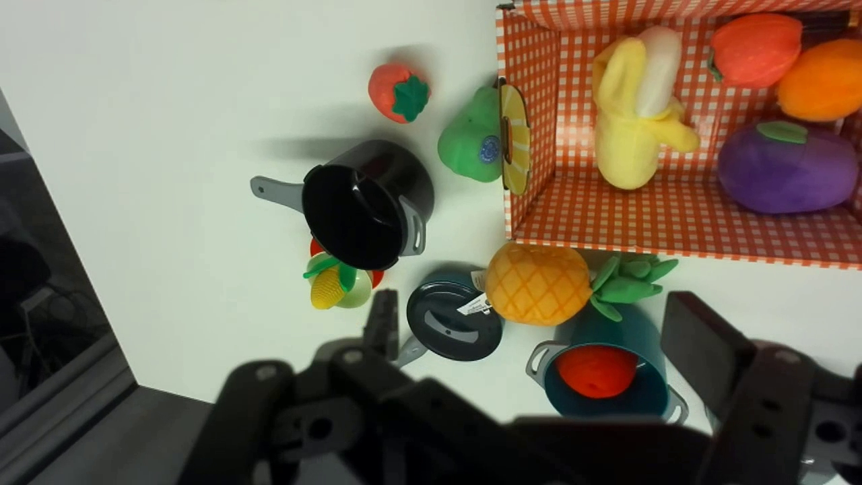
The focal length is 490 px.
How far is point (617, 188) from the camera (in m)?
0.437
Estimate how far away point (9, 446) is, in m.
1.644
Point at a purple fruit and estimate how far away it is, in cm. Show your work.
Position in the image: (788, 166)
Opposite edges: (787, 122), (787, 213)
Span in the image = 213 − 122 = 91 px
Real span ≈ 6.5 cm
Depth = focal length × real span ÷ span in the image = 490 × 6.5 ÷ 91 = 35.0 cm
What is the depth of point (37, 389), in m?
1.900
